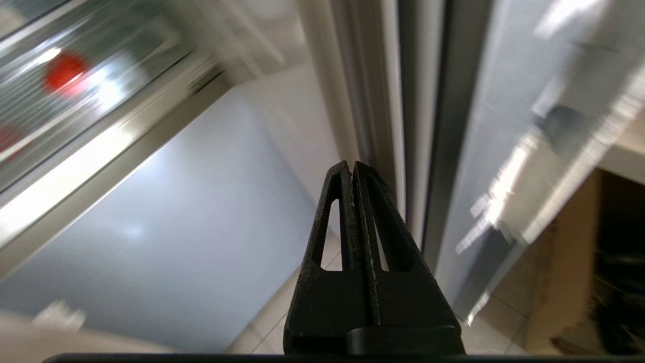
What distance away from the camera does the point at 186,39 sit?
1.985 feet

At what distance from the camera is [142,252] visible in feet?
2.172

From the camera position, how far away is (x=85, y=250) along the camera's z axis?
571mm

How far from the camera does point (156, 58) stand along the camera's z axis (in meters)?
0.599

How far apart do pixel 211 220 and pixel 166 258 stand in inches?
4.98

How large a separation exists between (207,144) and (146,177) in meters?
0.132

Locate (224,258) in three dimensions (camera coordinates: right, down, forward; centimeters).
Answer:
(-25.8, 20.4, 86.0)

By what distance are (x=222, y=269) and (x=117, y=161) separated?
406 millimetres

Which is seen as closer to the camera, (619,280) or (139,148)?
(139,148)

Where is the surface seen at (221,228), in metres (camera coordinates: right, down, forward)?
(-0.248, 0.114, 0.802)

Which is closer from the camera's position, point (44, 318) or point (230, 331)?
point (44, 318)

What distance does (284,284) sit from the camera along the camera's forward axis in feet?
3.839

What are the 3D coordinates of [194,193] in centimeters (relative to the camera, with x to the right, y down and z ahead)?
(-27.2, 2.4, 69.4)

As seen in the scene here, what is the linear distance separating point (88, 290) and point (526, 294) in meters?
1.194

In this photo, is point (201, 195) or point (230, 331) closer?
point (201, 195)

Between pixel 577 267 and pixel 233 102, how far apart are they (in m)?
0.851

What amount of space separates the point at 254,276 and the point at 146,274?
0.365 m

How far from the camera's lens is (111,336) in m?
0.702

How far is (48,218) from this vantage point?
55.5 centimetres

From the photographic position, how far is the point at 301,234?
3.587ft

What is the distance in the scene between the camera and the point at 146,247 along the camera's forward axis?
0.663 m
